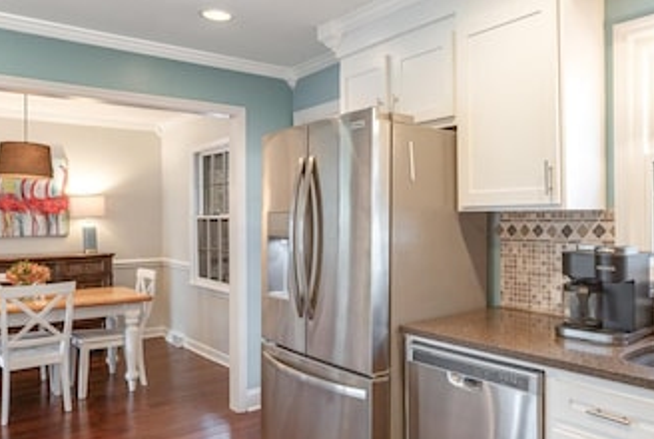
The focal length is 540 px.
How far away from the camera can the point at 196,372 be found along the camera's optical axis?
520cm

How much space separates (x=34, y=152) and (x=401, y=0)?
3.55 m

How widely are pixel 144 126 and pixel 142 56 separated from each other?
9.87 ft

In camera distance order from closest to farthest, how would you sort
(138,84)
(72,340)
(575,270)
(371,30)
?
1. (575,270)
2. (371,30)
3. (138,84)
4. (72,340)

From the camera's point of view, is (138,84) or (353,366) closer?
(353,366)

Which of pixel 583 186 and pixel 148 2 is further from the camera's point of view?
pixel 148 2

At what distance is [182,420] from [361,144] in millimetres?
2667

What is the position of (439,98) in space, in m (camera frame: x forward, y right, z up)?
(2.57, 0.55, 0.57)

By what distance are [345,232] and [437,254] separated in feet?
1.44

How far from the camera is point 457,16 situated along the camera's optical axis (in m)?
2.48

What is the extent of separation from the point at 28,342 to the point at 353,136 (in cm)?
322

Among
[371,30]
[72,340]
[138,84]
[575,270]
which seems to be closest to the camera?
[575,270]

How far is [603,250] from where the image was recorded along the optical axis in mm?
1947

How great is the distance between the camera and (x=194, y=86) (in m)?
3.97

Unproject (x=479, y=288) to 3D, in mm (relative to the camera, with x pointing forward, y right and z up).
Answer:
(2590, 758, -340)

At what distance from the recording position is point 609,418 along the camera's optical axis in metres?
1.53

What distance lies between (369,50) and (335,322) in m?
1.53

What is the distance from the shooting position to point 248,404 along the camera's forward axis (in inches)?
161

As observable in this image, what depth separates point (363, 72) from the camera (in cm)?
305

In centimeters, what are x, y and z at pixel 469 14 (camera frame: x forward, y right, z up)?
(241, 65, 91)

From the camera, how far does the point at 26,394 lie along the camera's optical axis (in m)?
4.72

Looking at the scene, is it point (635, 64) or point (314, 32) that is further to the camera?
point (314, 32)

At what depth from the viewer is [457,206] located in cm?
247
